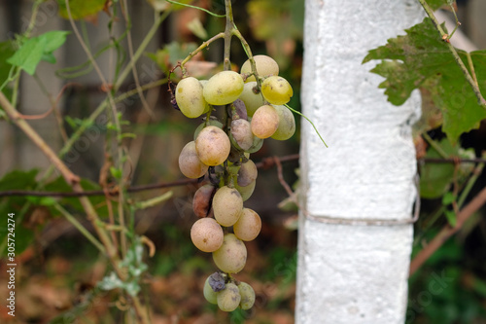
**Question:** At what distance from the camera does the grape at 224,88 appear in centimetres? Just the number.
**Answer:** 42.5

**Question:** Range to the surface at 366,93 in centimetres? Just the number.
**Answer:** 66.2

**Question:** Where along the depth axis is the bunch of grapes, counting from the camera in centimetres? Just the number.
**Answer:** 46.1

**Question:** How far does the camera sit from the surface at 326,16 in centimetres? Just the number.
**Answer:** 64.8

